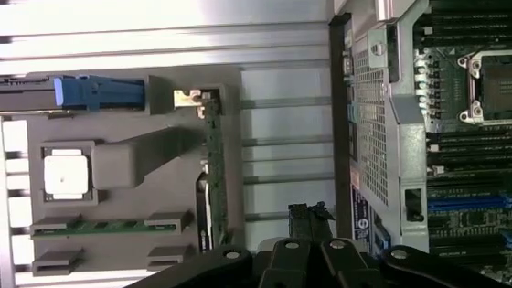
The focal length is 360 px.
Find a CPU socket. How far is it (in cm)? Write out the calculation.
Position in the image: (510, 88)
Opposite edges: (509, 50), (511, 123)
Size in the image = √((511 − 509)² + (123 − 50)²) = 73 px
True size ≈ 7.4 cm
Distance = focal length × true size / size in the image = 360 × 7.4 / 73 = 36.5 cm
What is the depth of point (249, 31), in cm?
37.6
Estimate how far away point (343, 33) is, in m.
0.359
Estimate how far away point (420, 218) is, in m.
0.206
